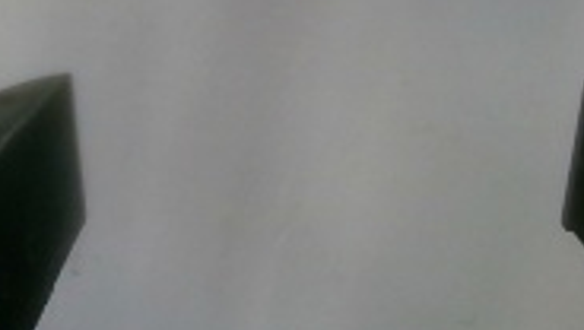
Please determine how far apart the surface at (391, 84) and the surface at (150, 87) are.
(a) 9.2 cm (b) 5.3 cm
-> a
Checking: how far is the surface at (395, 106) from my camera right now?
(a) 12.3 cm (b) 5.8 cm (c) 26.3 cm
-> c
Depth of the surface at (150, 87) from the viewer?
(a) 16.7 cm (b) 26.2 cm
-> b
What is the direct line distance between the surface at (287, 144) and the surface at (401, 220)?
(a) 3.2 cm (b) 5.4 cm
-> b
